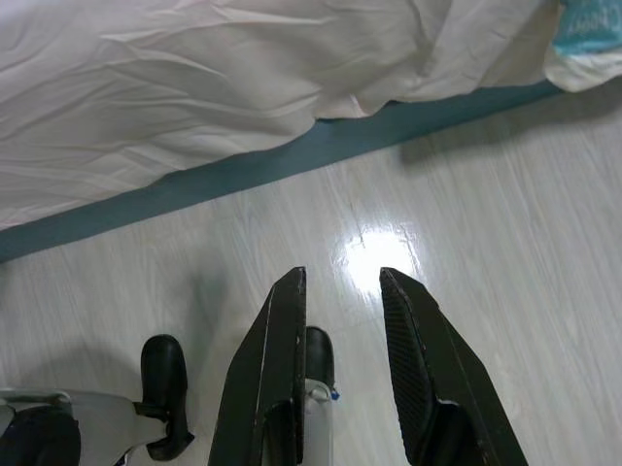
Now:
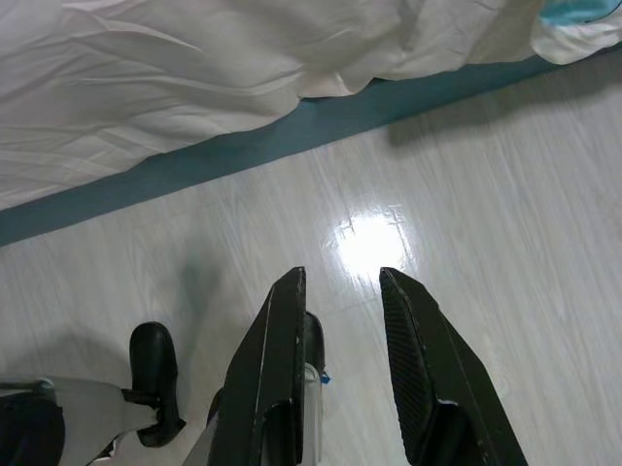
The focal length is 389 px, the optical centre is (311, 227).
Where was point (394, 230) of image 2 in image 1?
[404, 247]
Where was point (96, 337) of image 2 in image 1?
[109, 348]
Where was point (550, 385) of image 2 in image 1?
[563, 408]
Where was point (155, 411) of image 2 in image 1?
[164, 424]
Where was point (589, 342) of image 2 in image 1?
[602, 364]
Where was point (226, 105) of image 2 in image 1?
[246, 126]
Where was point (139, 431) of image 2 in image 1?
[149, 445]
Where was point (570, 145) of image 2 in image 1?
[581, 165]
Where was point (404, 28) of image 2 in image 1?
[420, 55]
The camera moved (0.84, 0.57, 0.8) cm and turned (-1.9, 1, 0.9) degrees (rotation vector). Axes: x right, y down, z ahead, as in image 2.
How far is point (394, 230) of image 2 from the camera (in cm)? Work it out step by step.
Same point in image 1: (404, 247)
Lens distortion: small
Corrected for the turn = (404, 247) rotated by (1.9, -1, -0.9) degrees = (397, 233)
Disparity in x = 397 - 394 = 3 px, too small to triangulate
Depth ≈ 65.0 cm
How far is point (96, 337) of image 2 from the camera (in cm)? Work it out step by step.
Same point in image 1: (109, 348)
Lens distortion: small
Corrected for the turn = (109, 348) rotated by (1.9, -1, -0.9) degrees = (104, 338)
Disparity in x = 104 - 96 = 8 px, too small to triangulate
Depth ≈ 63.2 cm
